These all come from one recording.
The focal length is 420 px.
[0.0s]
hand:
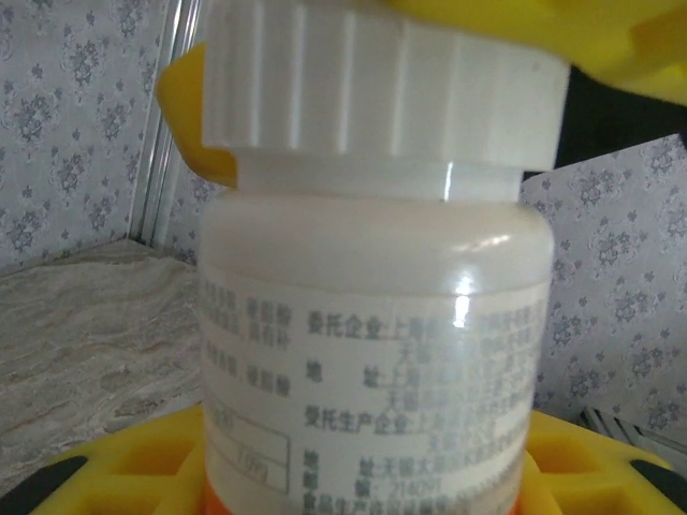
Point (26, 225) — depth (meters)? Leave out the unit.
0.478
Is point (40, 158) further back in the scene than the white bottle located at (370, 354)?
yes
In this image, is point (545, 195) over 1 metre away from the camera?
no
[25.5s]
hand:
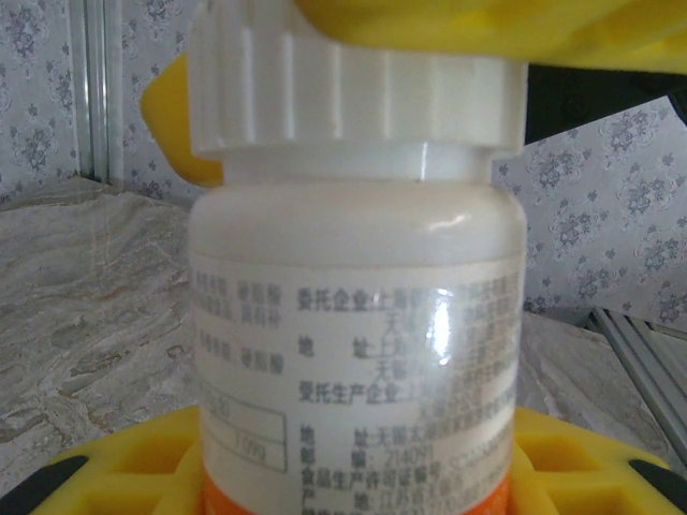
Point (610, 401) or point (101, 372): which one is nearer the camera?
point (101, 372)
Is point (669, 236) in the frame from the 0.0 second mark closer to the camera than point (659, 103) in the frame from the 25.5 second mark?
no
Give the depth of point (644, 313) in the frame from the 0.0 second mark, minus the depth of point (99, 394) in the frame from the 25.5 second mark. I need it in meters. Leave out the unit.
0.287
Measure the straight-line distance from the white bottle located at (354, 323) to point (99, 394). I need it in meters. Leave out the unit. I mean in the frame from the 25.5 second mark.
0.302
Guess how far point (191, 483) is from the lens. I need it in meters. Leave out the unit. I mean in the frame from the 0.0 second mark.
0.059
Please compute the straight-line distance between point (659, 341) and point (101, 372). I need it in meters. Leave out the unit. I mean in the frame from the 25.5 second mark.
0.629
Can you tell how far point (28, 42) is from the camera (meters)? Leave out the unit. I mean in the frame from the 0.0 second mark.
0.407
